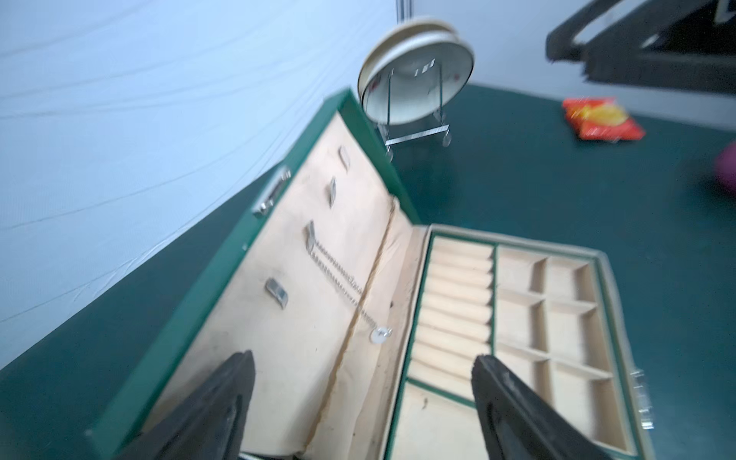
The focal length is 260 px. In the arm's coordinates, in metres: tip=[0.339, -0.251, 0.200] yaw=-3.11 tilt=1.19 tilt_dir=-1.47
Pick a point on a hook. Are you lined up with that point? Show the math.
Hook: at (312, 235)
Going straight down, the gripper lands at: (393, 418)
Offset right in the picture ≈ -0.039 m
Offset up in the picture ≈ 0.082 m
Picture right, in the arm's axes = (cos(yaw), sin(yaw)) = (cos(-3.11), sin(-3.11)) = (-1.000, -0.032)
Picture up, in the arm's axes = (-sin(yaw), cos(yaw)) = (0.032, -1.000)
Move = offset right * picture right + offset up * picture up = -0.039 * (-1.000, -0.032) + 0.082 * (0.032, -1.000) = (0.042, -0.081) m
New position = tip + move = (0.339, -0.251) + (0.042, -0.081) = (0.381, -0.332) m
Distance to move = sqrt(0.042^2 + (-0.081)^2) = 0.091 m
Lined up (within 0.02 m)? 0.091 >= 0.02, so no
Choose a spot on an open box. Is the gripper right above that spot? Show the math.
Open box: at (517, 322)
Going straight down, the gripper lands at: (393, 418)
Offset right in the picture ≈ 0.124 m
Offset up in the picture ≈ 0.072 m
Picture right, in the arm's axes = (cos(yaw), sin(yaw)) = (cos(-3.11), sin(-3.11)) = (-1.000, -0.032)
Picture up, in the arm's axes = (-sin(yaw), cos(yaw)) = (0.032, -1.000)
Move = offset right * picture right + offset up * picture up = 0.124 * (-1.000, -0.032) + 0.072 * (0.032, -1.000) = (-0.122, -0.076) m
New position = tip + move = (0.339, -0.251) + (-0.122, -0.076) = (0.217, -0.327) m
Distance to move = sqrt((-0.122)^2 + (-0.076)^2) = 0.144 m
Lined up (within 0.02 m)? 0.144 >= 0.02, so no
